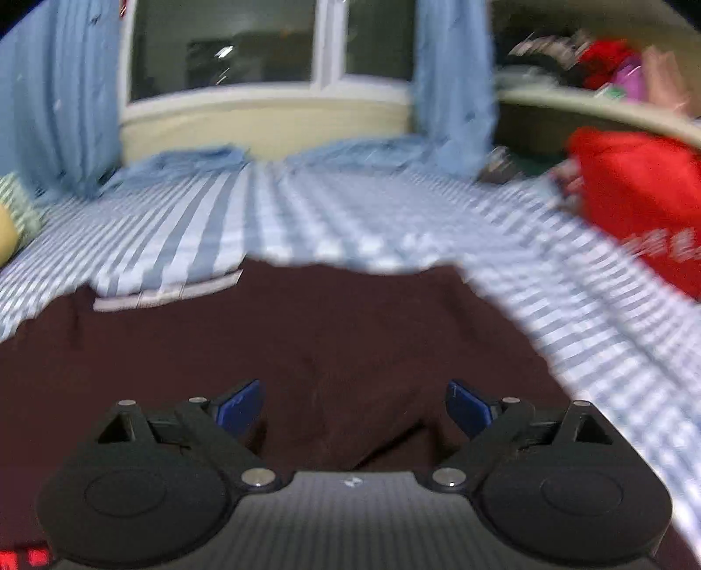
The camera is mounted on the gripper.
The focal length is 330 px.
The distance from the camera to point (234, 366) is 18.8 centimetres.
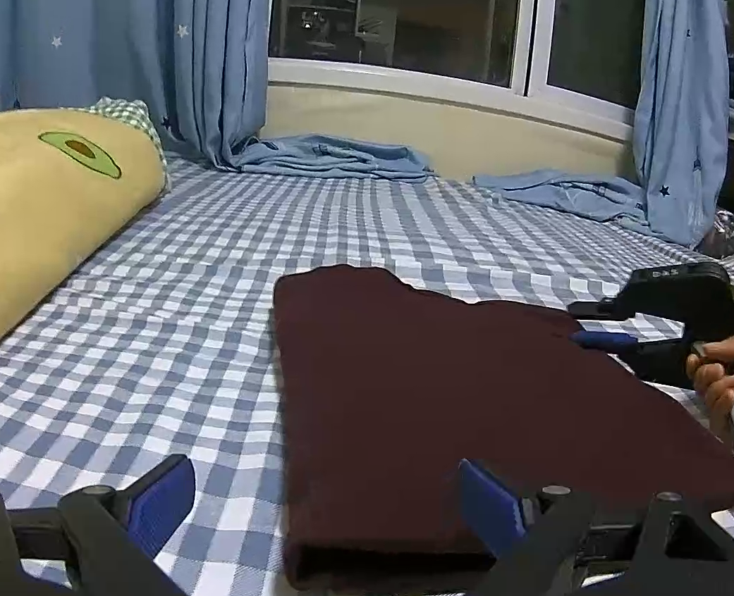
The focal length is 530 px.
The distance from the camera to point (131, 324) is 46.4 centimetres.
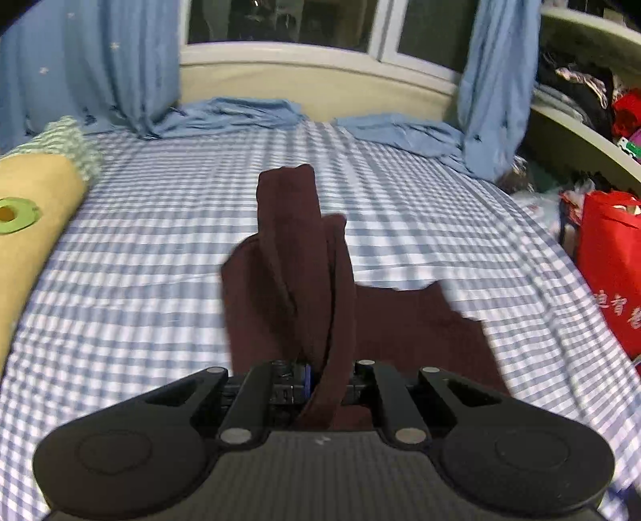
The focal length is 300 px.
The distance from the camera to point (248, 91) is 96.9 centimetres.
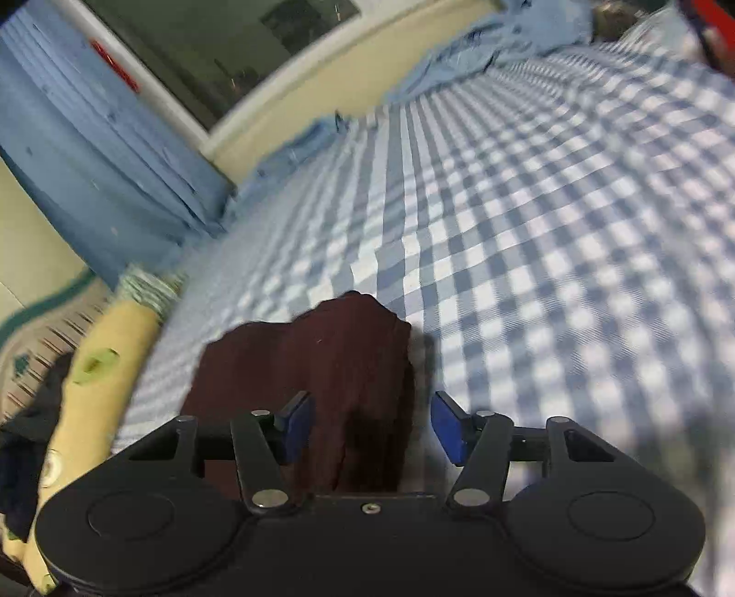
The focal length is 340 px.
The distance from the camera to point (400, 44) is 83.1 centimetres.
